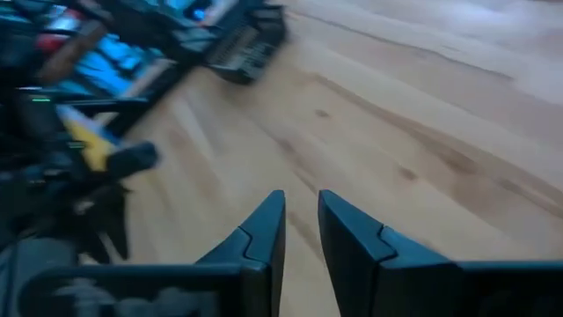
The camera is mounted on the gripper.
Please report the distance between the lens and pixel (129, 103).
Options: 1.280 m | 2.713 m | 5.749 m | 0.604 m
0.604 m
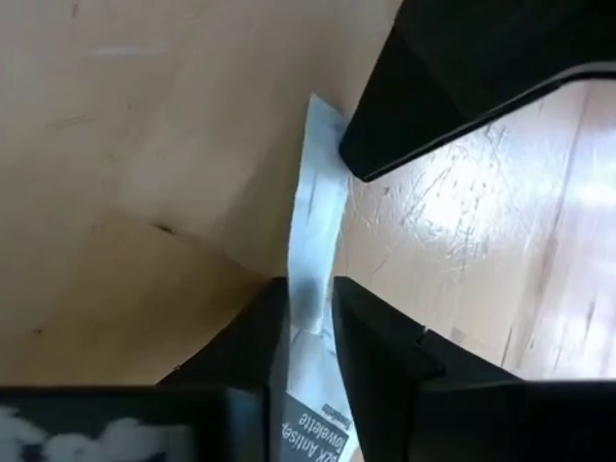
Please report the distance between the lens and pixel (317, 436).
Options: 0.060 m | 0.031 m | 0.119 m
0.119 m
